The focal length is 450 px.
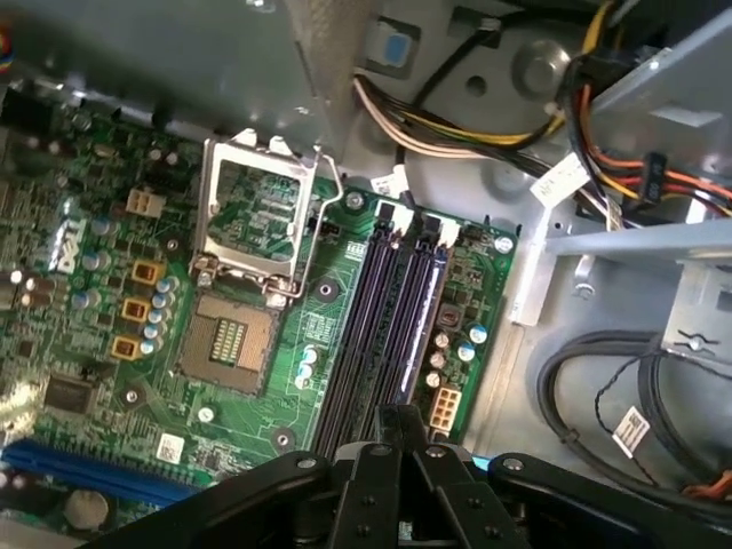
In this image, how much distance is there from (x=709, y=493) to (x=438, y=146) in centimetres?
19.2

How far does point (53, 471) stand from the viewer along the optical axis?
0.207 m

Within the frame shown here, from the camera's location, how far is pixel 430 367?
0.207m

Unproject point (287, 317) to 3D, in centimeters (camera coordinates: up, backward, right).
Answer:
(-1.8, -21.4, -3.7)

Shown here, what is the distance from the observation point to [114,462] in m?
0.217

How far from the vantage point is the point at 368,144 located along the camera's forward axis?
0.219 m

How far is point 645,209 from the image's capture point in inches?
7.41

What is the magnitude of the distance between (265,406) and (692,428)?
0.700ft

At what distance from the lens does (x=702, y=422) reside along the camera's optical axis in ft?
0.739

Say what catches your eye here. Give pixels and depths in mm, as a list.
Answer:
- open CPU socket (246,263): 205 mm

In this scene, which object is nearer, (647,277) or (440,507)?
(440,507)

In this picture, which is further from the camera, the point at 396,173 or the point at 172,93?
the point at 396,173

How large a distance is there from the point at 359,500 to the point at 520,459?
45 millimetres

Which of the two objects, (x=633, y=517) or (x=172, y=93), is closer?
(x=633, y=517)

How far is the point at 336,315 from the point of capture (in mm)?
214

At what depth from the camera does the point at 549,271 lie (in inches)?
8.54

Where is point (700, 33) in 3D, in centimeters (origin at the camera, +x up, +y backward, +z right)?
(6.4, -11.7, 8.7)

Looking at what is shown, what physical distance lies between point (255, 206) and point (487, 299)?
0.117 meters
